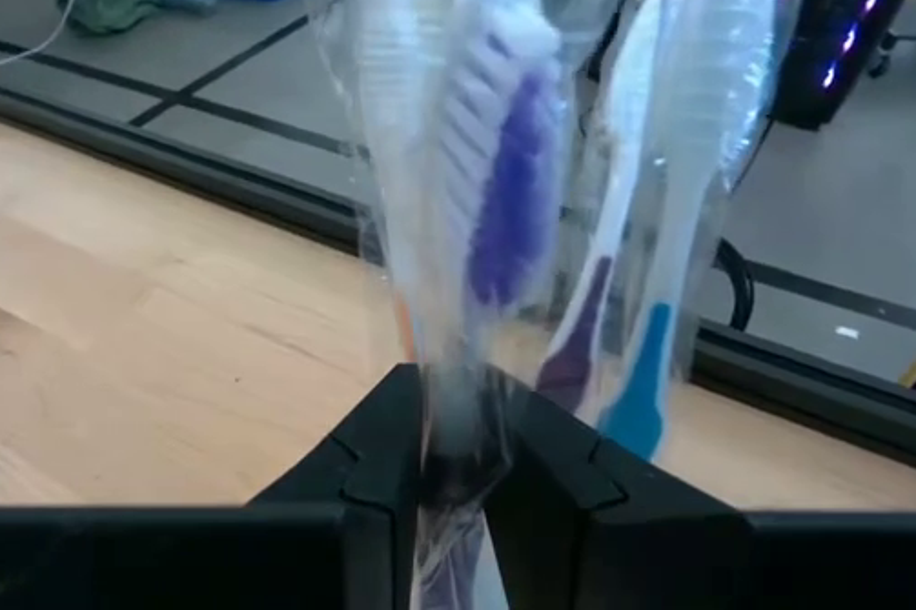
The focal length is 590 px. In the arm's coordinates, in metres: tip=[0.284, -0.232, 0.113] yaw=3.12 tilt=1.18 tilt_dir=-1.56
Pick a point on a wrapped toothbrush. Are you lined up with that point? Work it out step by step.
Wrapped toothbrush: pixel (485, 172)
Going straight down, the gripper lands at: (444, 384)
Gap right in the image: about 0.005 m
Gap up in the image: about 0.002 m
Image right, in the arm's axes = (cos(yaw), sin(yaw)) = (cos(3.12), sin(3.12)) = (-1.000, 0.022)
Image up, in the arm's axes = (-sin(yaw), cos(yaw)) = (-0.022, -1.000)
Move = gap right * image right + gap up * image up = 0.005 * (-1.000, 0.022) + 0.002 * (-0.022, -1.000) = (-0.005, -0.002) m
New position = tip + move = (0.284, -0.232) + (-0.005, -0.002) = (0.279, -0.234) m
Distance to move = sqrt((-0.005)^2 + (-0.002)^2) = 0.005 m
Lined up (within 0.02 m)? 0.005 < 0.02, so yes
